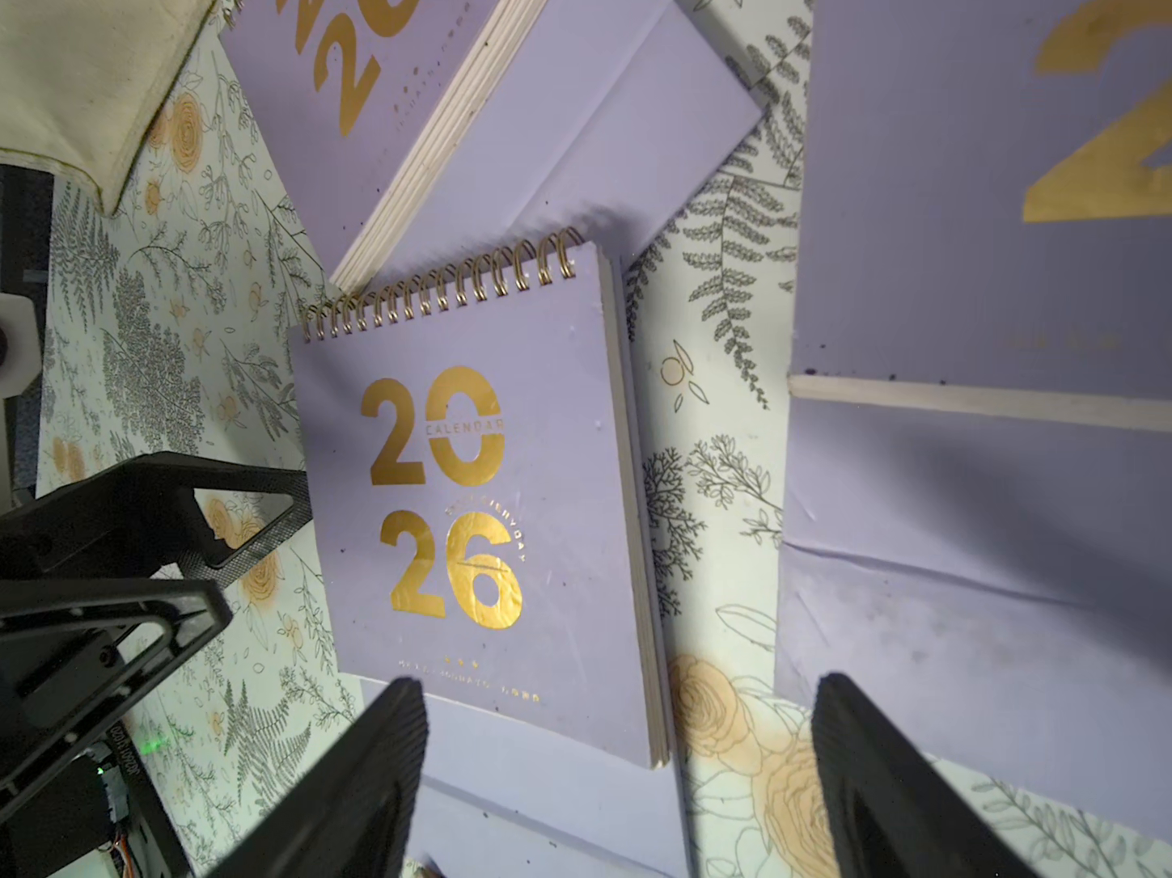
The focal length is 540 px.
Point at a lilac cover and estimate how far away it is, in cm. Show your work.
Location: (532, 337)
Edges: (450, 290), (494, 711)
Size in pixels = sqrt((494 - 450)**2 + (711 - 290)**2) = 423 px
Physical size ~ 13.3 cm
Distance from the camera = focal length * physical size / size in pixels = 540 * 13.3 / 423 = 17.0 cm
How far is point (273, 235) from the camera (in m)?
0.259
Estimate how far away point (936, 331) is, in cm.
11.3
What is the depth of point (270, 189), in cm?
25.9
